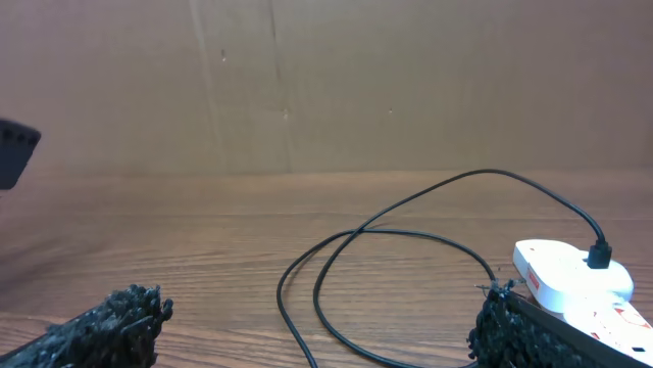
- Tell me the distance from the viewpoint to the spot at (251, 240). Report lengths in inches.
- 18.0 in.
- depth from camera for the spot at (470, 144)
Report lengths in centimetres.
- Roughly 58.8 cm.
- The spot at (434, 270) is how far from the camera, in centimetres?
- It's roughly 37.3 cm from the lens.
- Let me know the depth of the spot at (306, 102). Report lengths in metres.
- 0.603 m, roughly.
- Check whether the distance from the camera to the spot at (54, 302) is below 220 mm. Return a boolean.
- False
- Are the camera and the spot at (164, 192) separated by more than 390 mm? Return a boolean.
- True
